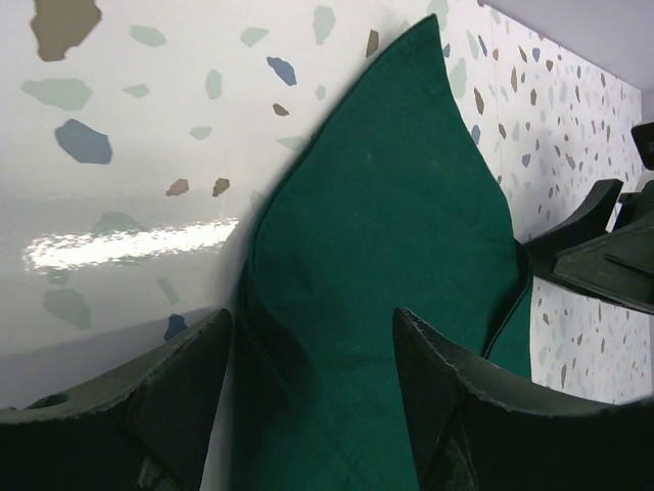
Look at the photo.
Of pixel (277, 170) and pixel (373, 192), which sits deeper in the scene?
pixel (373, 192)

Is it pixel (18, 193) or pixel (326, 126) that's closer to the camera?
pixel (18, 193)

Quick one: depth of pixel (321, 473)? Roughly is fine.
18 cm

How far do you reckon pixel (326, 126) is from pixel (206, 252)? Roughly is fine.
8 cm

